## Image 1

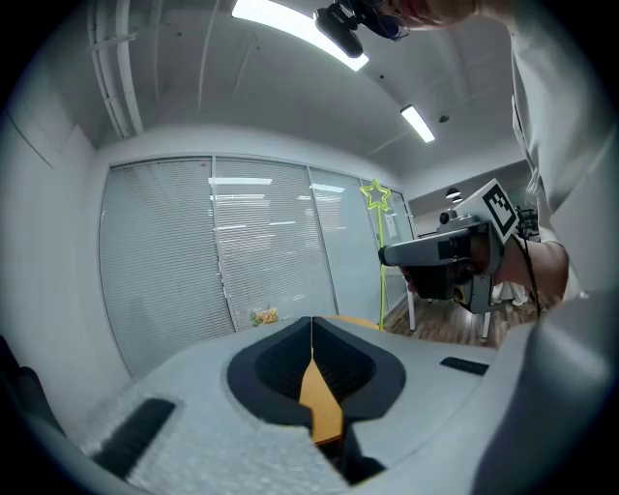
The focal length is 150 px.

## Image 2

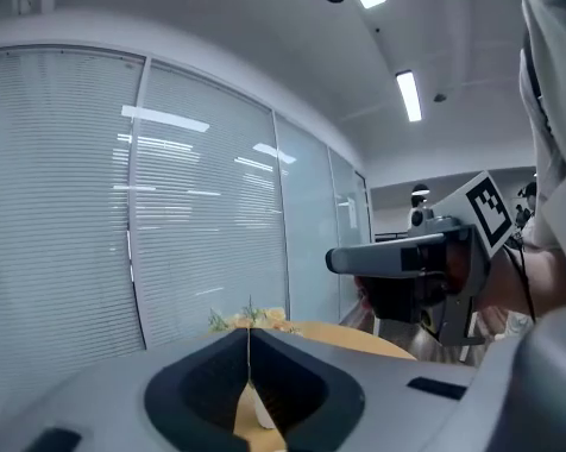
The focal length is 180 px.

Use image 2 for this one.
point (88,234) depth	0.48m
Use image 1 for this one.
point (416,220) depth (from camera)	3.86m
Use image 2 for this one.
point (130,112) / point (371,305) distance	1.19m
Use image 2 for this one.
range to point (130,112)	0.64m
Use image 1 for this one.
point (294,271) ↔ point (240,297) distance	0.55m
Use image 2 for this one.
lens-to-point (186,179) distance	0.87m
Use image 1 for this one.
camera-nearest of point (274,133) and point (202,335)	point (202,335)
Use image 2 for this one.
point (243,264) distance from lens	1.10m
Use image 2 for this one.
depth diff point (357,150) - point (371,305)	3.31m
